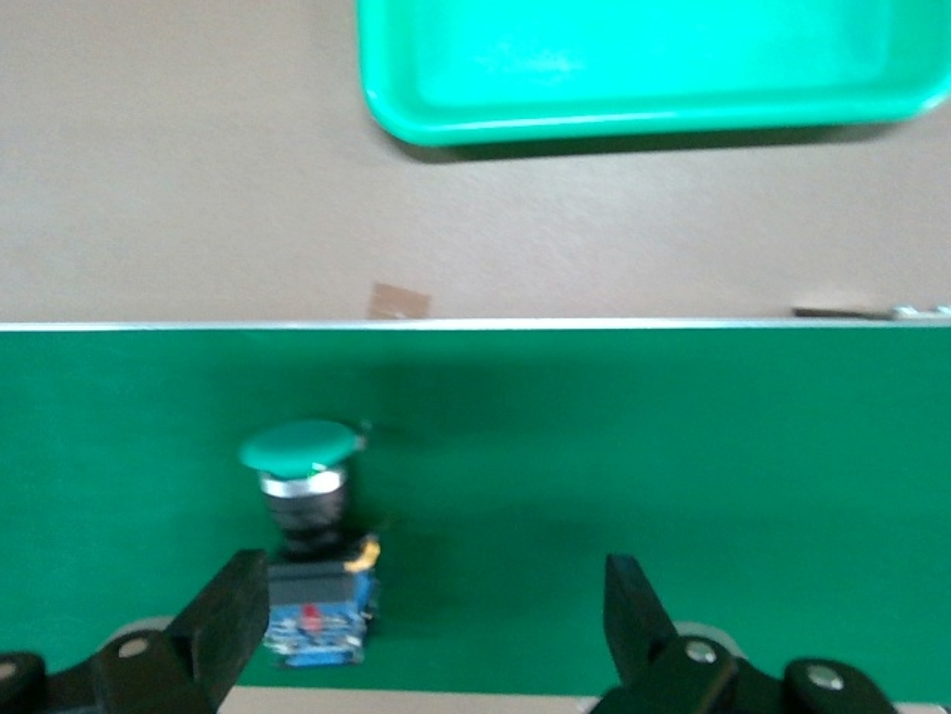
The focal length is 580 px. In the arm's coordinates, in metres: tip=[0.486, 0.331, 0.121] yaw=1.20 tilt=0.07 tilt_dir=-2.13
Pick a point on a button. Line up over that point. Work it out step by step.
Button: at (305, 512)
Spot straight below the gripper: (459, 501)
Error right in the picture ≈ -0.052 m
Error up in the picture ≈ 0.003 m
Picture right, in the arm's axes = (cos(yaw), sin(yaw)) = (cos(1.20), sin(1.20)) = (0.362, 0.932)
Picture up, in the arm's axes = (-sin(yaw), cos(yaw)) = (-0.932, 0.362)
Move = error right × picture right + error up × picture up = -0.052 × (0.362, 0.932) + 0.003 × (-0.932, 0.362) = (-0.022, -0.047) m
New position = tip + move = (0.486, 0.331) + (-0.022, -0.047) = (0.464, 0.284) m
Distance to move = √((-0.022)² + (-0.047)²) = 0.052 m
Lined up before moving (within 0.02 m)? 0.052 ≥ 0.02, so no
